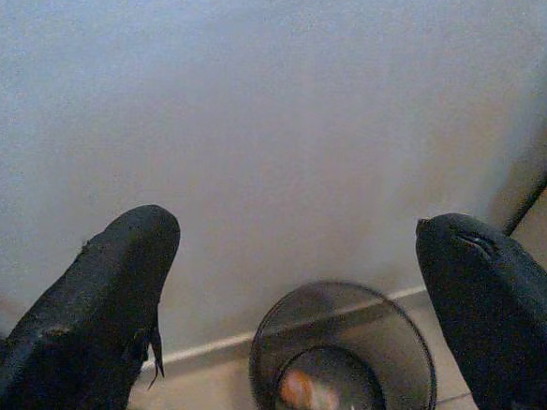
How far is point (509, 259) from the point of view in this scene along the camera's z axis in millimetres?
73

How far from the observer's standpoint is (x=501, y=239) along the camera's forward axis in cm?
8.0

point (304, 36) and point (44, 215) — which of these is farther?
point (44, 215)

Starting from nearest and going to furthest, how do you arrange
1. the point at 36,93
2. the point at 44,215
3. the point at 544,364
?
the point at 544,364, the point at 36,93, the point at 44,215

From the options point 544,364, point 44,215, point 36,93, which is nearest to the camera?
point 544,364

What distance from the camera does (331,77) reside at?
1.192ft

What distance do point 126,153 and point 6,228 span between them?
158 mm

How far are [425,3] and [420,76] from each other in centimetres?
7.6

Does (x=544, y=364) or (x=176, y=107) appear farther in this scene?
(x=176, y=107)

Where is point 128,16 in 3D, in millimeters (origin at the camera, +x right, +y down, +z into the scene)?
(-105, -136, 275)

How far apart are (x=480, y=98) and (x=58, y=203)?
0.470 metres

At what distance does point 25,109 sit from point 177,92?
0.121 metres

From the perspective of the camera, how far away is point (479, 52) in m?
0.390

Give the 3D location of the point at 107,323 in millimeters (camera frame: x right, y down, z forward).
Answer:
(-28, 20, 65)

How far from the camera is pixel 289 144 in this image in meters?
0.415

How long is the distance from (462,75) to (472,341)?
1.307 ft

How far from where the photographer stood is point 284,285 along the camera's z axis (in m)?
0.655

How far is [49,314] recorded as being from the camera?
0.195 ft

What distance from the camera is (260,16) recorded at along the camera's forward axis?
301mm

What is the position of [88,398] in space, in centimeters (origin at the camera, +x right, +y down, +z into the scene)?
(-3.0, 3.1, 6.2)

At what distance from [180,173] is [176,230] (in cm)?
31.2

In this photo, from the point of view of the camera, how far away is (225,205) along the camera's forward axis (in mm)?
459

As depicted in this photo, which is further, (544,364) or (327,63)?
(327,63)
